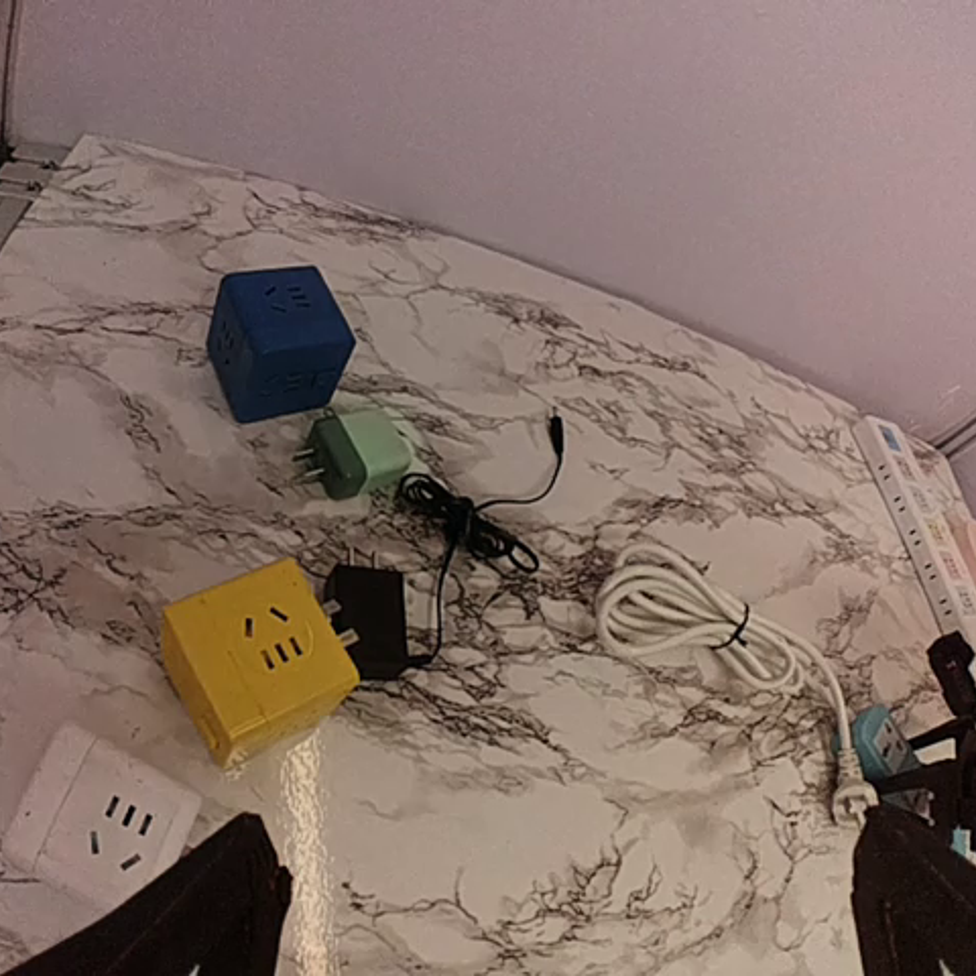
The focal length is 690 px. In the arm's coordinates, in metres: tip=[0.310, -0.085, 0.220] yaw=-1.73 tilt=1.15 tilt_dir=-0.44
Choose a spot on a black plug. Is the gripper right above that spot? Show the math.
Black plug: at (364, 598)
Going straight down, the gripper lands at: (299, 895)
Error right in the picture: about 0.009 m
Error up in the picture: about 0.135 m
Picture right, in the arm's axes = (cos(yaw), sin(yaw)) = (cos(-1.73), sin(-1.73)) = (-0.159, -0.987)
Picture up, in the arm's axes = (-sin(yaw), cos(yaw)) = (0.987, -0.159)
Move = error right * picture right + error up * picture up = 0.009 * (-0.159, -0.987) + 0.135 * (0.987, -0.159) = (0.132, -0.030) m
New position = tip + move = (0.310, -0.085) + (0.132, -0.030) = (0.442, -0.115) m
Length of the move = sqrt(0.132^2 + (-0.030)^2) = 0.135 m
Lined up (within 0.02 m)? 0.135 >= 0.02, so no
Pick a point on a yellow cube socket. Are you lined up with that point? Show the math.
Yellow cube socket: at (259, 665)
Going straight down, the gripper lands at: (299, 895)
Error right in the picture: about -0.036 m
Error up in the picture: about 0.078 m
Picture right, in the arm's axes = (cos(yaw), sin(yaw)) = (cos(-1.73), sin(-1.73)) = (-0.159, -0.987)
Picture up, in the arm's axes = (-sin(yaw), cos(yaw)) = (0.987, -0.159)
Move = error right * picture right + error up * picture up = -0.036 * (-0.159, -0.987) + 0.078 * (0.987, -0.159) = (0.083, 0.023) m
New position = tip + move = (0.310, -0.085) + (0.083, 0.023) = (0.393, -0.062) m
Length of the move = sqrt(0.083^2 + 0.023^2) = 0.086 m
Lined up (within 0.02 m)? 0.086 >= 0.02, so no
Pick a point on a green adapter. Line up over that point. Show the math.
Green adapter: at (354, 452)
Going straight down, the gripper lands at: (299, 895)
Error right in the picture: about -0.010 m (measured parallel to the ground, though from here the point appears right of the landing spot)
Error up in the picture: about 0.215 m
Picture right, in the arm's axes = (cos(yaw), sin(yaw)) = (cos(-1.73), sin(-1.73)) = (-0.159, -0.987)
Picture up, in the arm's axes = (-sin(yaw), cos(yaw)) = (0.987, -0.159)
Move = error right * picture right + error up * picture up = -0.010 * (-0.159, -0.987) + 0.215 * (0.987, -0.159) = (0.214, -0.024) m
New position = tip + move = (0.310, -0.085) + (0.214, -0.024) = (0.524, -0.109) m
Length of the move = sqrt(0.214^2 + (-0.024)^2) = 0.215 m
Lined up to begin with (within 0.02 m)? 0.215 >= 0.02, so no
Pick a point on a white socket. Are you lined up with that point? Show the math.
White socket: at (102, 822)
Going straight down, the gripper lands at: (299, 895)
Error right in the picture: about -0.080 m
Error up in the picture: about 0.008 m
Picture right, in the arm's axes = (cos(yaw), sin(yaw)) = (cos(-1.73), sin(-1.73)) = (-0.159, -0.987)
Picture up, in the arm's axes = (-sin(yaw), cos(yaw)) = (0.987, -0.159)
Move = error right * picture right + error up * picture up = -0.080 * (-0.159, -0.987) + 0.008 * (0.987, -0.159) = (0.021, 0.078) m
New position = tip + move = (0.310, -0.085) + (0.021, 0.078) = (0.331, -0.007) m
Length of the move = sqrt(0.021^2 + 0.078^2) = 0.081 m
Lined up (within 0.02 m)? 0.081 >= 0.02, so no
